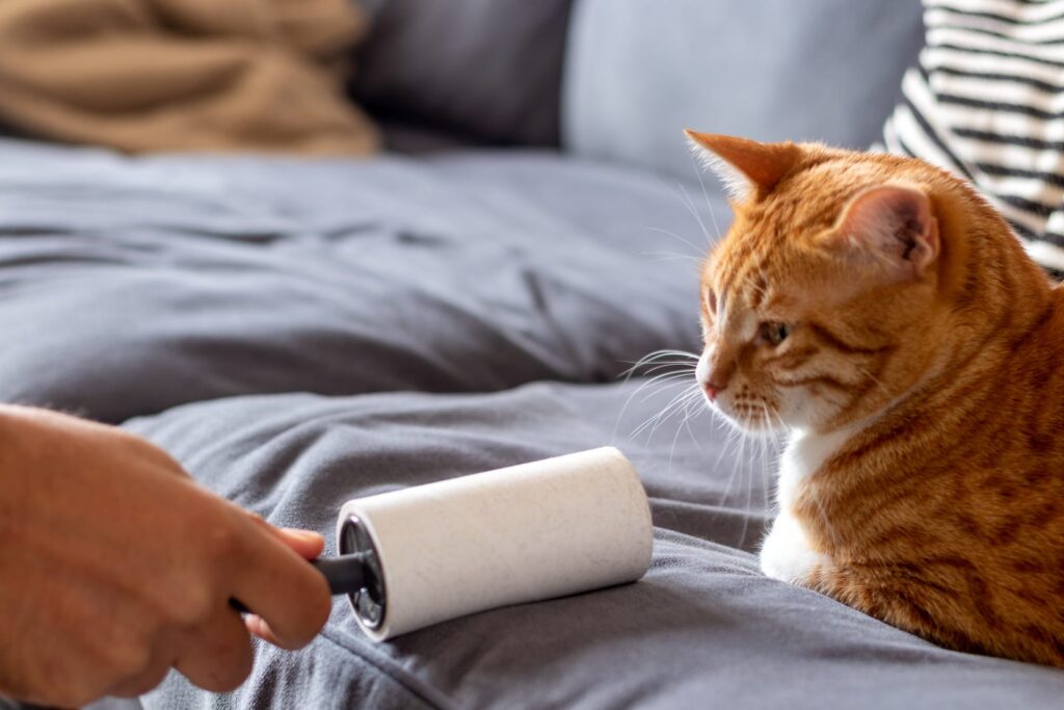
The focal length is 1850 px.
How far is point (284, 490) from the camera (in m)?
0.647
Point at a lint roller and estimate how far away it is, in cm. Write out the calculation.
Pixel: (490, 540)
Opposite edges: (327, 575), (647, 507)
Apparent size = √((647 − 327)² + (575 − 507)²) = 327 px
Physical size ≈ 10.0 cm
Depth = focal length × physical size ÷ apparent size = 1850 × 10.0 ÷ 327 = 56.6 cm
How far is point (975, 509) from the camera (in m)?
0.598
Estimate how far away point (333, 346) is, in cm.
80.5
